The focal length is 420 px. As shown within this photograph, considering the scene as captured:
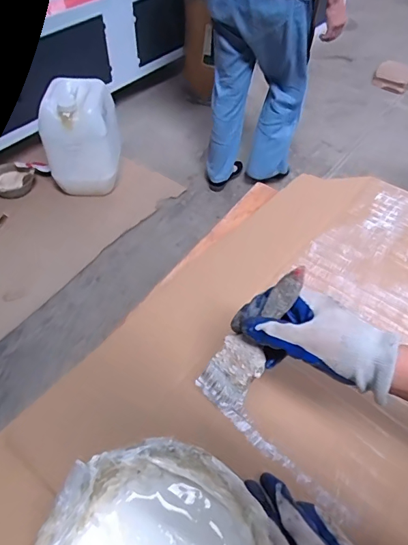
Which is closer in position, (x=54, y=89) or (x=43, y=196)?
(x=54, y=89)

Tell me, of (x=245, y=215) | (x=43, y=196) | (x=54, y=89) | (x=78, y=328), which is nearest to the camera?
(x=245, y=215)

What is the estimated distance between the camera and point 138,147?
89.09 inches

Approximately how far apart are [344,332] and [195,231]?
1.513m

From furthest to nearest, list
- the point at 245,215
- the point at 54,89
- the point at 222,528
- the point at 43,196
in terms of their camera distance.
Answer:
the point at 43,196 → the point at 54,89 → the point at 245,215 → the point at 222,528

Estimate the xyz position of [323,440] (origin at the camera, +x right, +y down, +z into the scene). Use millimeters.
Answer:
(131, 184, 461)

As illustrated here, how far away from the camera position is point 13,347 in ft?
4.671

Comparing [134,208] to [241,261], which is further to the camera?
[134,208]

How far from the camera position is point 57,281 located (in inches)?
67.35

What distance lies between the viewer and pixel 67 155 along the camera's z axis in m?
1.754

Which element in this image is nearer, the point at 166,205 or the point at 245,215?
the point at 245,215

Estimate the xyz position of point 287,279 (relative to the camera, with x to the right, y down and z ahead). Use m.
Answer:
(0.077, 0.007, 0.386)

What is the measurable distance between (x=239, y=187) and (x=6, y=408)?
4.430 ft

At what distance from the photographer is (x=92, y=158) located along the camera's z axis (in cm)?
177.3

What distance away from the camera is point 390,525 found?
0.415 m

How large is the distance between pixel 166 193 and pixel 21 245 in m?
0.694

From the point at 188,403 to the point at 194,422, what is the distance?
2.2 cm

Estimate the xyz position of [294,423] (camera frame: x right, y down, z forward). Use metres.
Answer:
(0.101, 0.169, 0.469)

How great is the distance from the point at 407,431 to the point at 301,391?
0.125m

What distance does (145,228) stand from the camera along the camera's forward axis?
180.0 centimetres

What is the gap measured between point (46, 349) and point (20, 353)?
3.25 inches

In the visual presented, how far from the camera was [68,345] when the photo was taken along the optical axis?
1.482 metres

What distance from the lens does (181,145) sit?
2265mm
